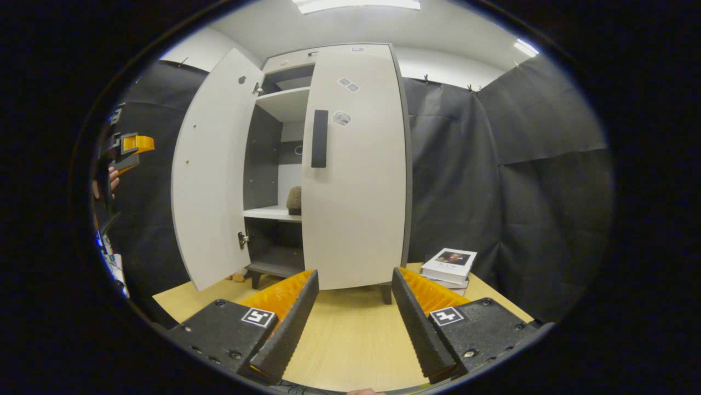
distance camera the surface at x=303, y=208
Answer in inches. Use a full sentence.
Seen from the camera, the surface at x=303, y=208 lies at a depth of 14.9 inches.
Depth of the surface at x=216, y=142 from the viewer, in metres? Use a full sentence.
The camera is separated from the surface at x=216, y=142 by 0.332 metres.
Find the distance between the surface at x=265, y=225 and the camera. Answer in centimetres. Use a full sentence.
In this image, the depth of the surface at x=265, y=225 is roughly 62.4 centimetres.
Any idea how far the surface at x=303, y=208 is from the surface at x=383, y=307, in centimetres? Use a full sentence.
A straight line from the surface at x=303, y=208 to the surface at x=383, y=307 would be 41.7 centimetres long.
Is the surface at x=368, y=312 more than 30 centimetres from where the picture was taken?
Yes
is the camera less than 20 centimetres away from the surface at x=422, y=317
Yes
